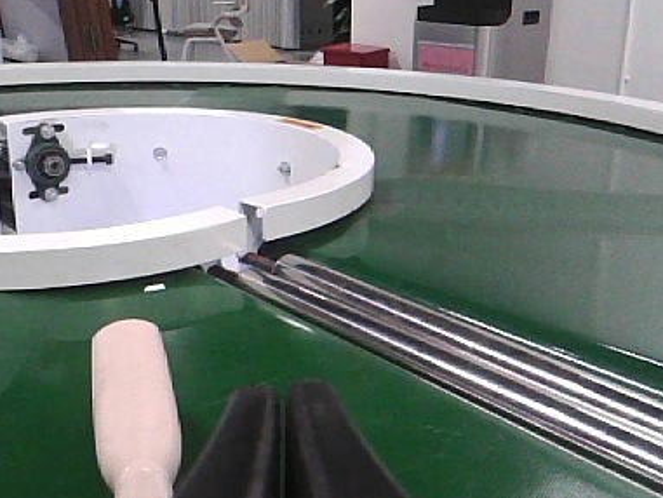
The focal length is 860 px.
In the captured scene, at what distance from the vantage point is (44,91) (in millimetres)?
1650

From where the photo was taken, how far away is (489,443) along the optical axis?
18.72 inches

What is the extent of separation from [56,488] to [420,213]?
541 mm

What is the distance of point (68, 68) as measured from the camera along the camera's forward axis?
5.635ft

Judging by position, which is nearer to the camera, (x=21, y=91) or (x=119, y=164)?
(x=119, y=164)

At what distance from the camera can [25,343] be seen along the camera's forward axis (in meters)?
0.572

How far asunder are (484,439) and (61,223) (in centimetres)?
85.8

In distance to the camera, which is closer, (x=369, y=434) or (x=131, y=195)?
(x=369, y=434)

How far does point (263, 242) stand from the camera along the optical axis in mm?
790

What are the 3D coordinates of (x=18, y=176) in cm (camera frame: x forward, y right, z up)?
(113.4, -42.2, 9.8)

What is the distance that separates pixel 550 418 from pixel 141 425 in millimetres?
247

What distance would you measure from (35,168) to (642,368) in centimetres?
84.4

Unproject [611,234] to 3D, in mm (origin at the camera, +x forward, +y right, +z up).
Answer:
(830, 263, 15)

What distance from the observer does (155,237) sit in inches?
26.73

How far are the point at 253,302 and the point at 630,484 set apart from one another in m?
0.305

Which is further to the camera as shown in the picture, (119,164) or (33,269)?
(119,164)

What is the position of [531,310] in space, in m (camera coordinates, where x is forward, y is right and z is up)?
(0.655, 0.149, -0.046)

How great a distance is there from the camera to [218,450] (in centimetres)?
10.2

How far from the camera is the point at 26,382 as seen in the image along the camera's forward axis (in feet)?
1.715

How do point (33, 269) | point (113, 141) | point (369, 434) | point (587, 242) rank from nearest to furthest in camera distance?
point (369, 434), point (33, 269), point (587, 242), point (113, 141)

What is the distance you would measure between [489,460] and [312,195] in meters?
0.384

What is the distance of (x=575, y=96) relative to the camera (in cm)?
144.1

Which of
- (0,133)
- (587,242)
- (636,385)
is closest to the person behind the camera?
(636,385)
